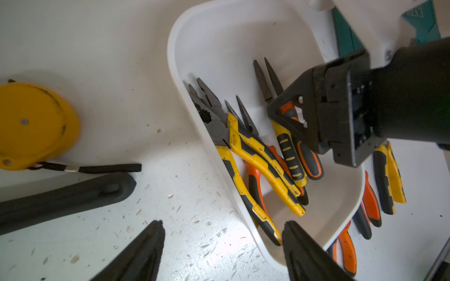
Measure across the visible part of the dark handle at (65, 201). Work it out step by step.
True span ≈ 2.2 cm
Endpoints: (62, 188), (69, 214)
Apparent span = √((69 − 62)² + (214 − 188)²) = 27 px
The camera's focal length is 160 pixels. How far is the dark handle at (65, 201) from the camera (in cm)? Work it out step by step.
Distance from the camera = focal length × true span ÷ apparent span = 160 × 2.2 ÷ 27 = 13.0 cm
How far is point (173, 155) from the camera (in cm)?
17.6
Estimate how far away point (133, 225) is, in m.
0.158
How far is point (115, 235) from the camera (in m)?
0.152
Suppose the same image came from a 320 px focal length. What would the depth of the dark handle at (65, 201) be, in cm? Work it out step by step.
Distance from the camera = focal length × true span ÷ apparent span = 320 × 2.2 ÷ 27 = 26.1 cm
